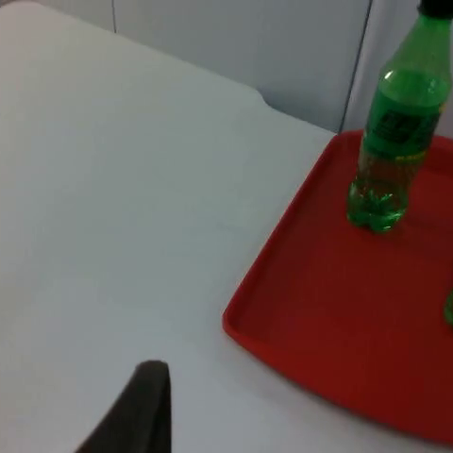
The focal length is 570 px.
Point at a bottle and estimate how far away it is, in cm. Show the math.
Position in the image: (414, 84)
Endpoints: (372, 100), (437, 122)
Span in the image = sqrt((437 - 372)^2 + (122 - 100)^2) = 69 px
Physical span ≈ 5.8 cm
Distance = focal length * physical span / span in the image = 570 * 5.8 / 69 = 47.9 cm
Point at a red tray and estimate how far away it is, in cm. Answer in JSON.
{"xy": [336, 306], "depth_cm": 53.6}
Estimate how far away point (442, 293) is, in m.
0.55
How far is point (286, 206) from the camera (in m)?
0.64
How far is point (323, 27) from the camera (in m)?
0.69
